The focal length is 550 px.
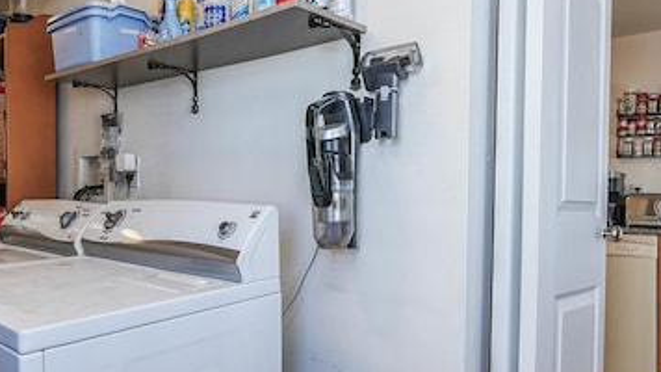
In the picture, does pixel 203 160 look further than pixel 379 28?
Yes

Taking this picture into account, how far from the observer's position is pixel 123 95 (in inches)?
90.2

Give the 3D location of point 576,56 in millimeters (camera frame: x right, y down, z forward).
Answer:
(607, -323, 1561)

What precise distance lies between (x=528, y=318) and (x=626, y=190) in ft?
10.7

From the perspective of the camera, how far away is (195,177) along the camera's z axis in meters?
2.00

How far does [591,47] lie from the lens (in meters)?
1.65

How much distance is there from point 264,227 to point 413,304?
438mm

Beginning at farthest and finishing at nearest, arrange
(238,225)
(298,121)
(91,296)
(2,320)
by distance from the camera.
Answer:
(298,121) > (238,225) > (91,296) > (2,320)

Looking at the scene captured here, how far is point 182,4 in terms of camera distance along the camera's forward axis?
1879 millimetres

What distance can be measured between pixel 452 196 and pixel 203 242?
633mm

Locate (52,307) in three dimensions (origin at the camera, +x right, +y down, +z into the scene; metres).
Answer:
(-0.55, 0.24, 0.99)

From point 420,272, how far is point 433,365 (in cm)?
23

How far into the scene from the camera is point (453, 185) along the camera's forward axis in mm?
1415

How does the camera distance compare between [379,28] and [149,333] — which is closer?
[149,333]

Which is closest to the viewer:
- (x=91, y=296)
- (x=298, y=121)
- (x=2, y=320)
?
(x=2, y=320)

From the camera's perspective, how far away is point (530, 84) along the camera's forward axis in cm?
138

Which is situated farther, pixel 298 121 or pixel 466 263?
pixel 298 121

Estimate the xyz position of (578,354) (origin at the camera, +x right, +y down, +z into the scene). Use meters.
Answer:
(0.66, 0.46, 1.61)

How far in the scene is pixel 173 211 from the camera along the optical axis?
1.55 meters

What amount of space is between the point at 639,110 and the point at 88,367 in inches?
165

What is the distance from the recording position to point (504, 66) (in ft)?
4.64

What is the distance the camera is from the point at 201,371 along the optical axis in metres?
1.15

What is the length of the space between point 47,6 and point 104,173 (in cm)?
116
